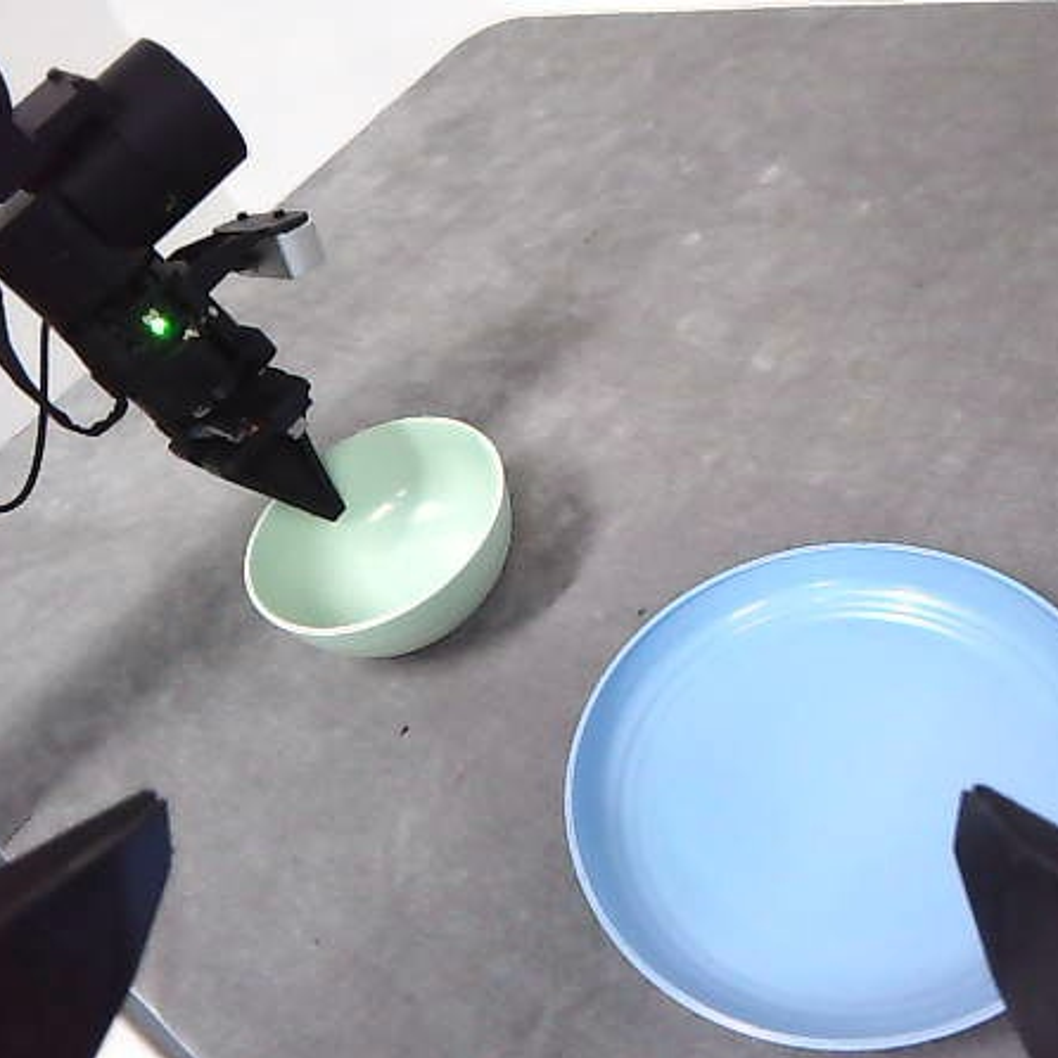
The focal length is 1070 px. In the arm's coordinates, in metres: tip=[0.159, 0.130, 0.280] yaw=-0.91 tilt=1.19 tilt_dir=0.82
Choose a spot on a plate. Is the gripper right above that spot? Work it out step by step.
Plate: pixel (857, 795)
Going straight down, the gripper lands: below the picture
Gap right in the picture ~ 0.016 m
Gap up in the picture ~ 0.155 m
Picture right, in the arm's axes = (cos(yaw), sin(yaw)) = (cos(-0.91), sin(-0.91)) = (0.614, -0.790)
Picture up, in the arm's axes = (-sin(yaw), cos(yaw)) = (0.790, 0.614)
Move = gap right * picture right + gap up * picture up = 0.016 * (0.614, -0.790) + 0.155 * (0.790, 0.614) = (0.132, 0.083) m
Target = tip + move = (0.159, 0.130) + (0.132, 0.083) = (0.291, 0.213) m
Distance to move = sqrt(0.132**2 + 0.083**2) = 0.156 m
Lined up (within 0.02 m)? 0.156 >= 0.02, so no
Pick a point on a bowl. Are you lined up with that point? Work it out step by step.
Bowl: pixel (406, 558)
Going straight down, the gripper lands: below the picture
Gap right in the picture ~ -0.181 m
Gap up in the picture ~ 0.334 m
Picture right, in the arm's axes = (cos(yaw), sin(yaw)) = (cos(-0.91), sin(-0.91)) = (0.614, -0.790)
Picture up, in the arm's axes = (-sin(yaw), cos(yaw)) = (0.790, 0.614)
Move = gap right * picture right + gap up * picture up = -0.181 * (0.614, -0.790) + 0.334 * (0.790, 0.614) = (0.153, 0.348) m
Target = tip + move = (0.159, 0.130) + (0.153, 0.348) = (0.312, 0.478) m
Distance to move = sqrt(0.153**2 + 0.348**2) = 0.380 m
Lined up (within 0.02 m)? 0.380 >= 0.02, so no
